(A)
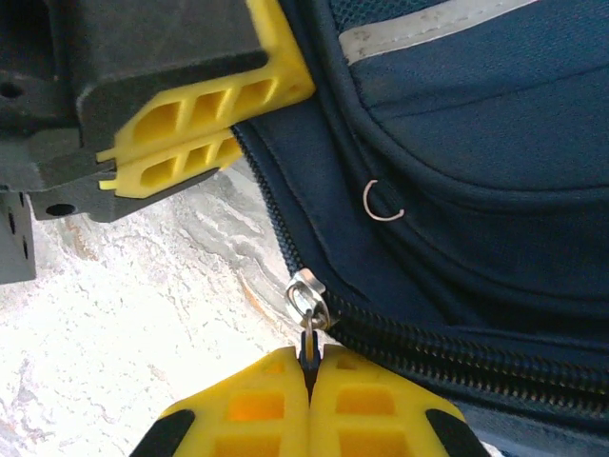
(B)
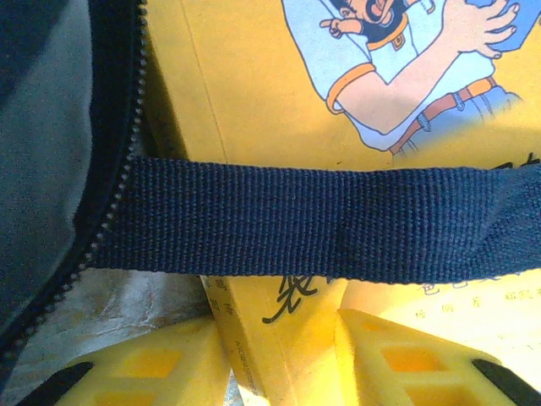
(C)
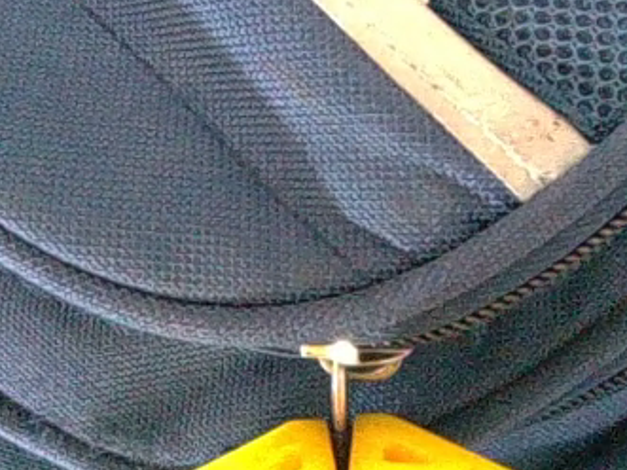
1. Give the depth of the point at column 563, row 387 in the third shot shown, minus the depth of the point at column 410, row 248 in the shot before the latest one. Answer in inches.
1.1 inches
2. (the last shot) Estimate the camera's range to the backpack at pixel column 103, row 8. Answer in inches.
about 4.0 inches
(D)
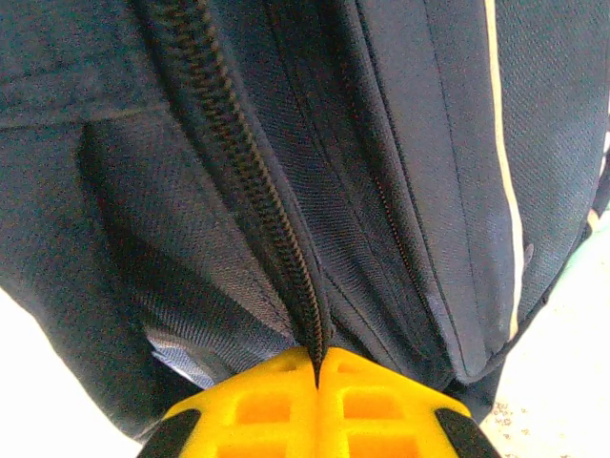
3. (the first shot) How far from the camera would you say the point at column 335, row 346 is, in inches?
about 3.6 inches
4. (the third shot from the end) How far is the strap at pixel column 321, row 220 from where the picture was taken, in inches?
about 2.9 inches
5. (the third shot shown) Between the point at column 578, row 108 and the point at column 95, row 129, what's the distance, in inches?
about 2.4 inches
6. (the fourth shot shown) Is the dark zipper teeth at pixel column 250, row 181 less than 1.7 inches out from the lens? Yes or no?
no
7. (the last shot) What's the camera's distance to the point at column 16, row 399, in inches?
about 5.7 inches
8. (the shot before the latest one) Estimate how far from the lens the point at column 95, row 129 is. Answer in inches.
about 3.8 inches
